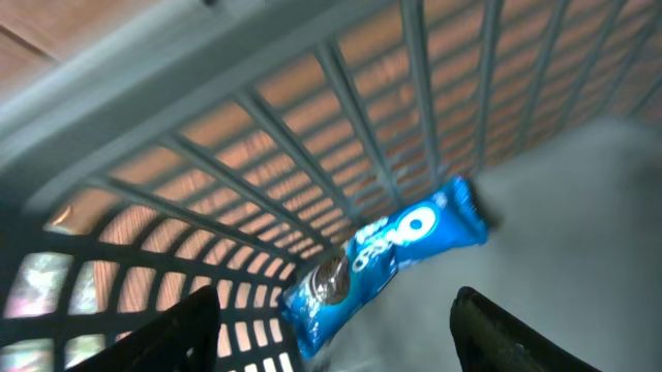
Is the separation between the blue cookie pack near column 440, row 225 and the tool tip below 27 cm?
Yes.
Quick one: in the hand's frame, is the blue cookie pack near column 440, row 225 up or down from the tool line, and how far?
Down 7.1 cm.
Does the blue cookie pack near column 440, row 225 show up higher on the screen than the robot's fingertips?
Yes.
